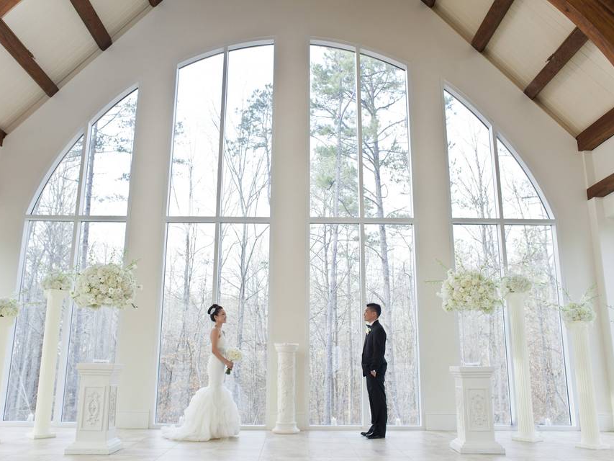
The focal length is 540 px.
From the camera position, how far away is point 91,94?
8.12 metres

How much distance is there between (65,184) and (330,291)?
4212 mm

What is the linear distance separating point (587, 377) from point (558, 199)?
113 inches

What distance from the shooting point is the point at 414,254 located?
7664 millimetres

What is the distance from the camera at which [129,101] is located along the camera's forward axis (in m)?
8.24

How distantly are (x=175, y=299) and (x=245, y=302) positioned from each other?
38.3 inches

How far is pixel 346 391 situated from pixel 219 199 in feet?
10.6

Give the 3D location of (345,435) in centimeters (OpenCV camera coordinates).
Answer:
(46, 249, 654)

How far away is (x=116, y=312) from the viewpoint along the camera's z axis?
24.3 ft

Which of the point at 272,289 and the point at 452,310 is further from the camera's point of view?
the point at 272,289

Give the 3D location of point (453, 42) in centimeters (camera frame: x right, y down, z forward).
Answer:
(230, -294, 848)

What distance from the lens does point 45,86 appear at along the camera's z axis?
25.7 ft

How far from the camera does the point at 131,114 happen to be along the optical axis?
818 cm

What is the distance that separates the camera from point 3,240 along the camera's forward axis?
7.54m

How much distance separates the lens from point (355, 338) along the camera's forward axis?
7368 millimetres

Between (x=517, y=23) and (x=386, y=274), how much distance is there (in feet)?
12.6

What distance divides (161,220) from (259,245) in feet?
4.78

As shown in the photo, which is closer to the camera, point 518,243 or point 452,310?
point 452,310

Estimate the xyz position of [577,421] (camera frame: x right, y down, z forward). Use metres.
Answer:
(3.57, 2.51, 7.17)

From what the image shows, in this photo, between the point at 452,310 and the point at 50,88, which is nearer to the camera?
the point at 452,310

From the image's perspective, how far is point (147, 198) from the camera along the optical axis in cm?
772
